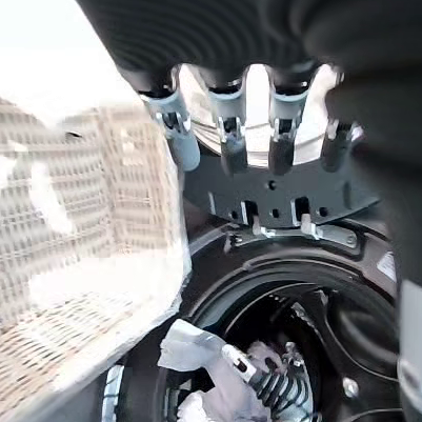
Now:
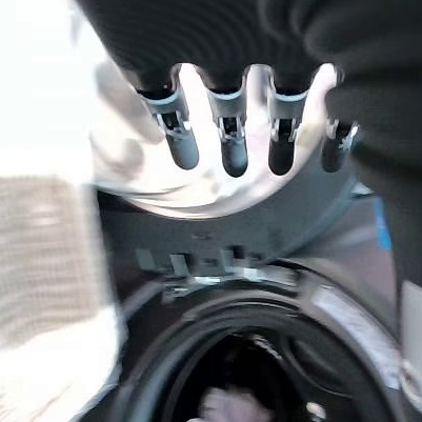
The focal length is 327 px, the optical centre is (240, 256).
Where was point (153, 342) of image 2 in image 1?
[209, 285]
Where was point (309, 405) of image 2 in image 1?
[344, 380]
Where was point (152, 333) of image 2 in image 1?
[209, 276]
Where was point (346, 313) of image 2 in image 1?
hidden
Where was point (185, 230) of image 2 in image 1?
[256, 178]
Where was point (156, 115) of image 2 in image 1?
on the gripper
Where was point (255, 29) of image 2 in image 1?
on the gripper
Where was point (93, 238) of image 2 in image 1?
[177, 169]
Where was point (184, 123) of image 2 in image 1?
on the gripper
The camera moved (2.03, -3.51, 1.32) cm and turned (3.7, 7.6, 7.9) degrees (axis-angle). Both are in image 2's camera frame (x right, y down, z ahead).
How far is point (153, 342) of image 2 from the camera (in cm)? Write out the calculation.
Match in image 1: (209, 285)
Lens distortion: small
Without the rotation = (209, 285) rotated by (-3.7, -7.6, -7.9) degrees = (170, 314)
Disparity in y = 314 - 342 = -28 px
Pixels from centre = 314 - 256 = 58 px
Depth = (focal length * move down - pixels from centre * move ahead) / disparity = (327 * (-3.51) - 58 * 1.32) / (-28) = (-1147.77 - 76.56) / (-28) = -1224.33 / (-28) = 43.7 cm
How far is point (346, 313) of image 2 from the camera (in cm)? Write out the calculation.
Match in image 1: hidden, so can't triangulate
Depth by eye ~ 35.5 cm
